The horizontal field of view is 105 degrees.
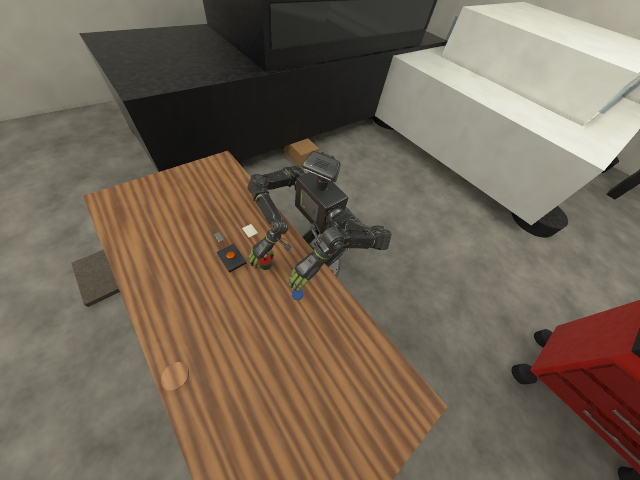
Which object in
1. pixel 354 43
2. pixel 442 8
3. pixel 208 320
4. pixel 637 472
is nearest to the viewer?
pixel 208 320

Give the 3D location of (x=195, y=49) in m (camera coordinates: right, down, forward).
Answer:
(-1.209, -1.850, 2.393)

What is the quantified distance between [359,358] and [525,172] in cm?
274.6

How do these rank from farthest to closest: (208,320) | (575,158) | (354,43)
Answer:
(354,43) > (575,158) > (208,320)

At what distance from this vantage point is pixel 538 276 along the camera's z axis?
8.476ft

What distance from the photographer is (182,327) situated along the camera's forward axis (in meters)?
1.099

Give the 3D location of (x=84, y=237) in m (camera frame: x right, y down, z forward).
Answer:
(-2.112, -0.022, 2.209)

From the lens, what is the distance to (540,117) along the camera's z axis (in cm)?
258.6

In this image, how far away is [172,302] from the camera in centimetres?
115.6

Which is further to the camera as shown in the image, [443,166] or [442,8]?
[442,8]

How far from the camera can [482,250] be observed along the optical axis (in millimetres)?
2694

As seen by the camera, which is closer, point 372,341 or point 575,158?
point 372,341

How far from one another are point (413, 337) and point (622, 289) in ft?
8.265

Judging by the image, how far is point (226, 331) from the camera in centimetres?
111.2

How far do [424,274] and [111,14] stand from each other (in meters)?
4.598

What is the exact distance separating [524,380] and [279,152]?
3.346m

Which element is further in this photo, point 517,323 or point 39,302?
point 517,323

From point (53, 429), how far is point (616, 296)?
4831mm

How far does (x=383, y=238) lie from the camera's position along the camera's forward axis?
3.344 ft

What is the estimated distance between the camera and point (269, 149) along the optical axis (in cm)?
291.3

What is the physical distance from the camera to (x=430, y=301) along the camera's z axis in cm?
226.5

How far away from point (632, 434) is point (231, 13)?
4.310 meters

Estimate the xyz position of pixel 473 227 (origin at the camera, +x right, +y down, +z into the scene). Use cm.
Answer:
(179.4, -14.6, 287.9)
